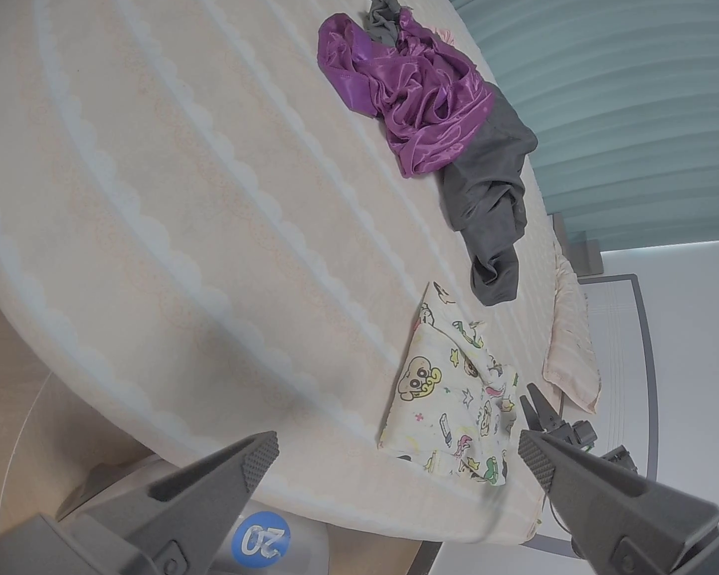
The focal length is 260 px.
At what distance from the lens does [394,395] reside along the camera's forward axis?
0.798 feet

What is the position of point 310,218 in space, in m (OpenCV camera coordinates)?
(-0.041, -0.057, 0.211)

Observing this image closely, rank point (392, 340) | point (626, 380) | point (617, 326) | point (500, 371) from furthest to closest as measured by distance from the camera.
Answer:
point (617, 326) → point (626, 380) → point (500, 371) → point (392, 340)

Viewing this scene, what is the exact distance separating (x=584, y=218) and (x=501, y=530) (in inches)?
71.21

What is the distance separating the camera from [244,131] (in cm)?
18.0

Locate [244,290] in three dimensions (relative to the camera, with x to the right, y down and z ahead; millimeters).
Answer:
(-77, 1, 169)

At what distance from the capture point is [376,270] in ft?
0.828

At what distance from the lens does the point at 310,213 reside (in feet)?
0.695

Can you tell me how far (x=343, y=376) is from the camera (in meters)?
0.210

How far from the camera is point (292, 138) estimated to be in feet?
0.686

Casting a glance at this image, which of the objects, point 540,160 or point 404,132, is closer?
point 404,132

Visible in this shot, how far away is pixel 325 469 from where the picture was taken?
0.605 feet

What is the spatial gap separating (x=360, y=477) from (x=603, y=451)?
1102mm

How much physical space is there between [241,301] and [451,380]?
20.9 cm

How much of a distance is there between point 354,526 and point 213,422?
0.195 meters

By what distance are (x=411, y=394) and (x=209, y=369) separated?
16.7 cm

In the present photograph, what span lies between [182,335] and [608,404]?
53.18 inches

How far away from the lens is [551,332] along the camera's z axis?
2.536 ft

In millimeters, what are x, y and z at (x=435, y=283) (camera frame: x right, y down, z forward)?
(92, -6, 304)

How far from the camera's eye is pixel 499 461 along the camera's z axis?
30.2cm

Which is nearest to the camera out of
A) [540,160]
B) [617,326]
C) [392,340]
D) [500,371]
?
[392,340]
